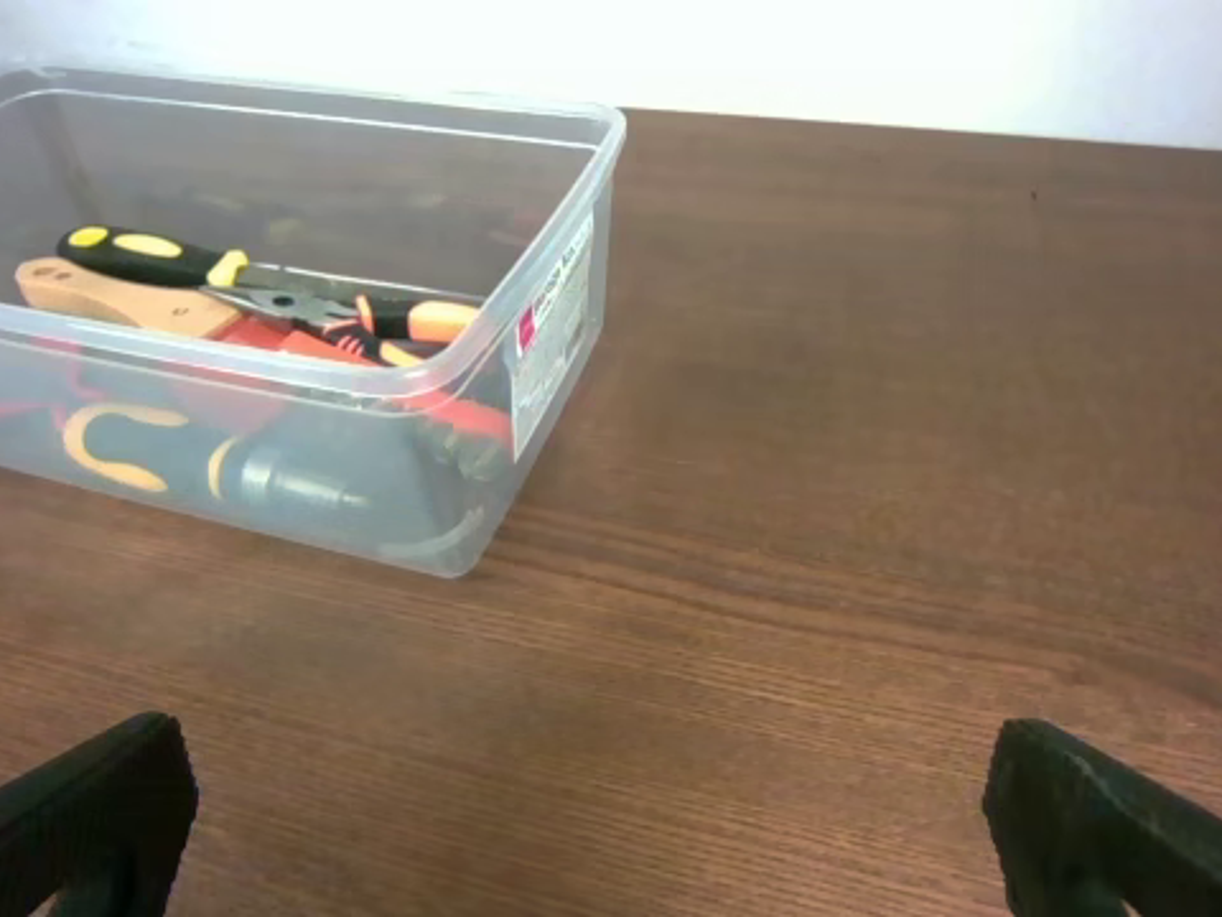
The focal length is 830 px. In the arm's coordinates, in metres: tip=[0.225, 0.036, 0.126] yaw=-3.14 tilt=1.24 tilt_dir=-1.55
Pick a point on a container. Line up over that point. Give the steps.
Container: at (291, 154)
Spot straight below the gripper: below the picture
Gap right in the picture ≈ -0.147 m
Gap up in the picture ≈ 0.334 m
Picture right, in the arm's axes = (cos(yaw), sin(yaw)) = (cos(-3.14), sin(-3.14)) = (-1.000, -0.002)
Picture up, in the arm's axes = (-sin(yaw), cos(yaw)) = (0.002, -1.000)
Move = gap right × picture right + gap up × picture up = -0.147 × (-1.000, -0.002) + 0.334 × (0.002, -1.000) = (0.148, -0.334) m
Target = tip + move = (0.225, 0.036) + (0.148, -0.334) = (0.373, -0.298) m
Length of the move = √(0.148² + (-0.334)²) = 0.365 m
Lined up to begin with (within 0.02 m)? 0.365 ≥ 0.02, so no
